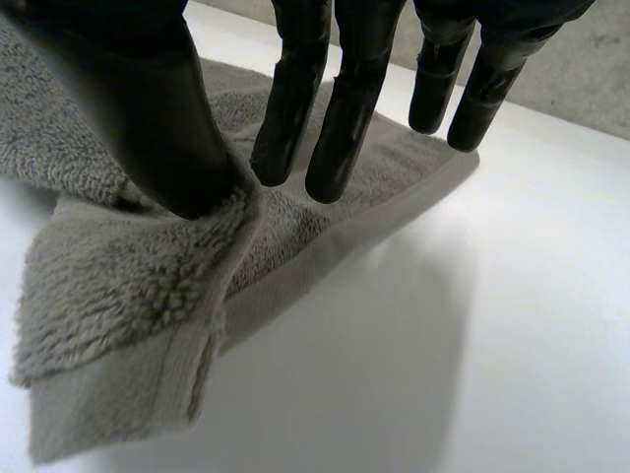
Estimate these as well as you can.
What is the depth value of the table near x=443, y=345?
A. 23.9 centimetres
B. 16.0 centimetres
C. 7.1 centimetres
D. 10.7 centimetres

A

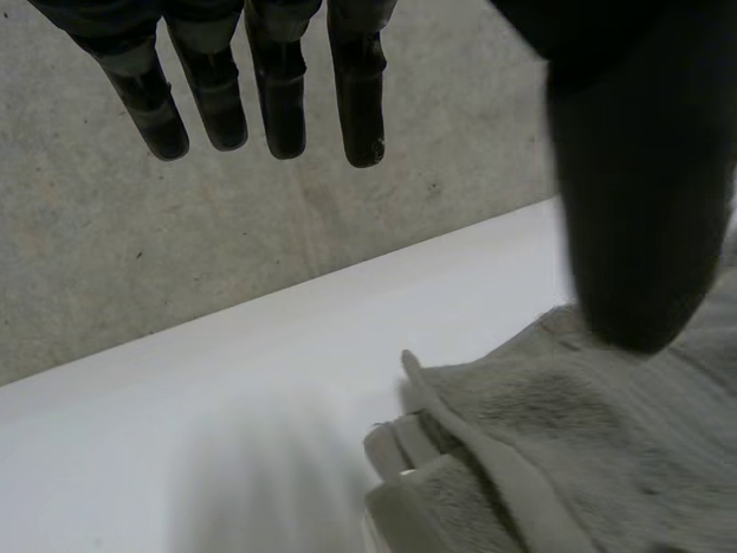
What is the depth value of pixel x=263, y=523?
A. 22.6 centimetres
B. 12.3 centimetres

A

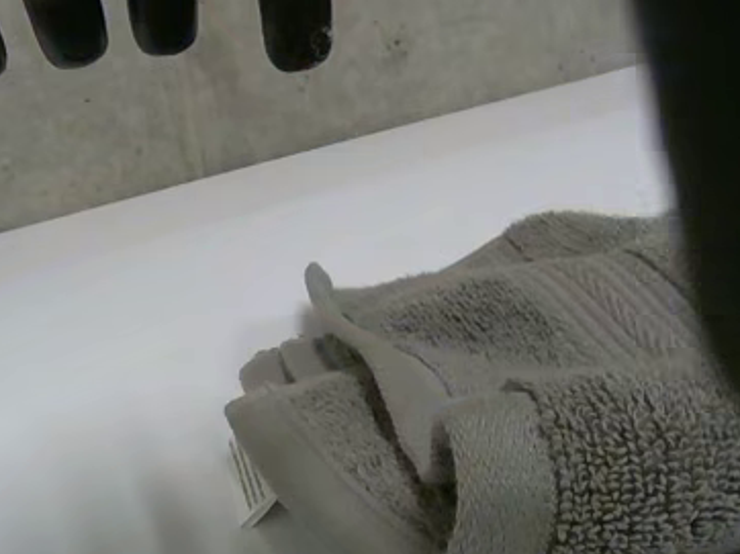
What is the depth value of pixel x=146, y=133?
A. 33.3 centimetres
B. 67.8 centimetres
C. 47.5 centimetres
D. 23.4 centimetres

B

